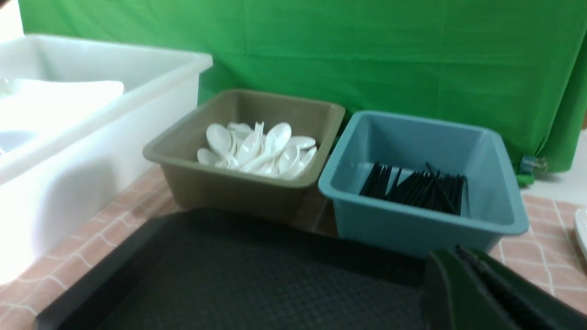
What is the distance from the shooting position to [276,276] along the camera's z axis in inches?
19.06

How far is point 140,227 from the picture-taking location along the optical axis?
1.660 ft

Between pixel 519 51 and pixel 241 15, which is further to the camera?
pixel 241 15

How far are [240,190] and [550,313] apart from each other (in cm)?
46.5

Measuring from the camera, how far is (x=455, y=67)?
0.651 m

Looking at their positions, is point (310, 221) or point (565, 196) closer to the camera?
point (310, 221)

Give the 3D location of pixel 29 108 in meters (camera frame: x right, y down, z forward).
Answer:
(-0.469, -0.111, 0.718)

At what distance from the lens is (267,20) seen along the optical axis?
2.298 ft

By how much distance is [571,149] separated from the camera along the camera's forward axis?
2.355 ft

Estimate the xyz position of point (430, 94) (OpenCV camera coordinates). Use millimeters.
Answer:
(210, -128, 682)

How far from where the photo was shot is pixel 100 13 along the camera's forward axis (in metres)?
0.796

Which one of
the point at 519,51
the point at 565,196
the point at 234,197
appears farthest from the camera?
the point at 565,196

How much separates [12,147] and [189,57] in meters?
0.314

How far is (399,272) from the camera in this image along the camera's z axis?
0.504 m

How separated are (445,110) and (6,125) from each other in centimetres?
70.6

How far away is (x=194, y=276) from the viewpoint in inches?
18.80

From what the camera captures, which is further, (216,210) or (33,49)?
(33,49)

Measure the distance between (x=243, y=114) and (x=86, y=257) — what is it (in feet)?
1.276

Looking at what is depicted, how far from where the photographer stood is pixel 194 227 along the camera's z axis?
0.549 meters

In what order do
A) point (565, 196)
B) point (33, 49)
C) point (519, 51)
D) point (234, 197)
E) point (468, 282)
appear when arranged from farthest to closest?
point (33, 49)
point (565, 196)
point (519, 51)
point (234, 197)
point (468, 282)

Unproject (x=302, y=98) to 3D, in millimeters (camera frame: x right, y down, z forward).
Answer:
(1, -132, 739)

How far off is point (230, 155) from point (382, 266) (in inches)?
10.81

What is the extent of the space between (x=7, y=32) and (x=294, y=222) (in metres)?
0.736
